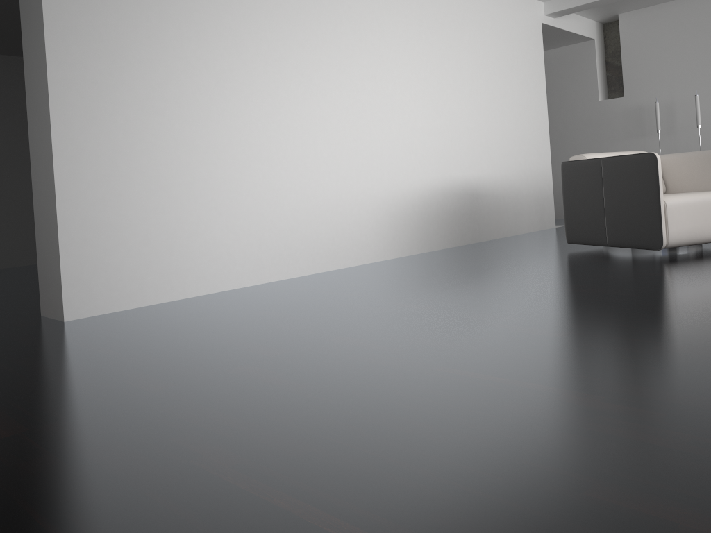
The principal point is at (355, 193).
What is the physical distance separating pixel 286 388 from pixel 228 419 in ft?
0.81

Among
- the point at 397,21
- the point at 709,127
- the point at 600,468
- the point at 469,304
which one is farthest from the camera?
the point at 709,127

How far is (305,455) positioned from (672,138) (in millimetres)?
7117

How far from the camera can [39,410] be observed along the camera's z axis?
1.68 m

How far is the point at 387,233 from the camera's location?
15.6 feet

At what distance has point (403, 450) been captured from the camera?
1.26 m

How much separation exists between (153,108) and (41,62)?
60cm

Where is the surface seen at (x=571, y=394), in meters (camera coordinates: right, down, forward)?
(0.53, 0.50, 1.51)

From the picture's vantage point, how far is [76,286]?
3.06m

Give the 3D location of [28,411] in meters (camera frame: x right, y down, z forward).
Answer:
(-0.89, 0.60, 1.67)

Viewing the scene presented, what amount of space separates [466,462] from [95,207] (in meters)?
2.55

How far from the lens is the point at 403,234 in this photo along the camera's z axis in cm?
488

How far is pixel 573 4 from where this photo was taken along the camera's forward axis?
655 centimetres

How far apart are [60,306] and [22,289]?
1.71 metres

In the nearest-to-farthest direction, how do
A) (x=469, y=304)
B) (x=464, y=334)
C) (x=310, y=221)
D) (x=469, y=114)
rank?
1. (x=464, y=334)
2. (x=469, y=304)
3. (x=310, y=221)
4. (x=469, y=114)

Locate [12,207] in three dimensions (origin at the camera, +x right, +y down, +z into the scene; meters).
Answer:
(-3.65, 0.15, 6.50)

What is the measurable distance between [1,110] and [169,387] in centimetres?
585

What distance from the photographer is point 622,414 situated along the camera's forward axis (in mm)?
1363

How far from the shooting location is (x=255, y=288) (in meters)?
3.70

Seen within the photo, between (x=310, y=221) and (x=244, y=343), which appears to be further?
(x=310, y=221)

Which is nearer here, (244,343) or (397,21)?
(244,343)

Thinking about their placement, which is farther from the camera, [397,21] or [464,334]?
[397,21]

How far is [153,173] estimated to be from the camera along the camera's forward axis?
11.1ft
